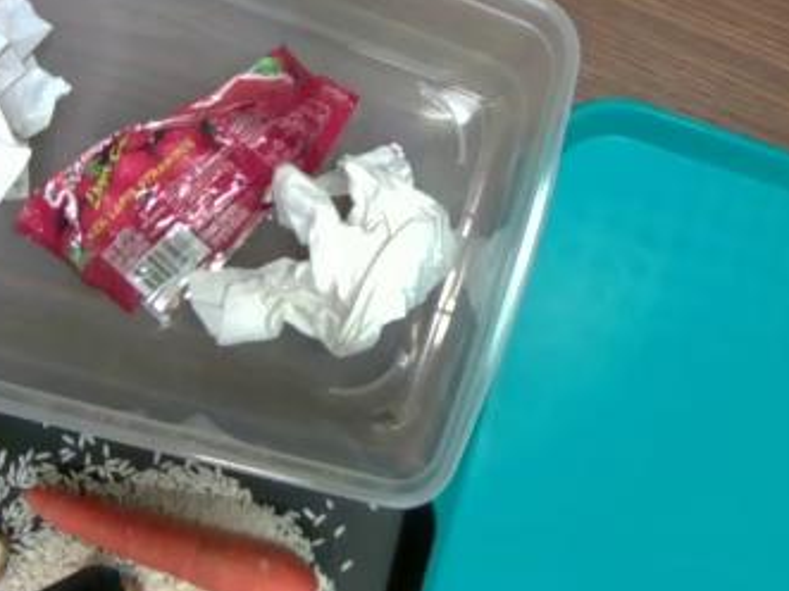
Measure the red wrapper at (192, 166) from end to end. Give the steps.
Actual size ≈ 12.1 cm
Endpoints: (81, 272), (298, 65)
Size in pixels = √((298 - 81)² + (272 - 65)²) = 300 px
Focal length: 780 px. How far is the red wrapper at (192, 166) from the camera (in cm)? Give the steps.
Depth = focal length × actual size / size in pixels = 780 × 12.1 / 300 = 31.5 cm
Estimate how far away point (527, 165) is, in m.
0.277
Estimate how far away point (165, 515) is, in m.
0.345
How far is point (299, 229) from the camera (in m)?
0.321
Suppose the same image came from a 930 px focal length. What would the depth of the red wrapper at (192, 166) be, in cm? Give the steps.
Depth = focal length × actual size / size in pixels = 930 × 12.1 / 300 = 37.5 cm
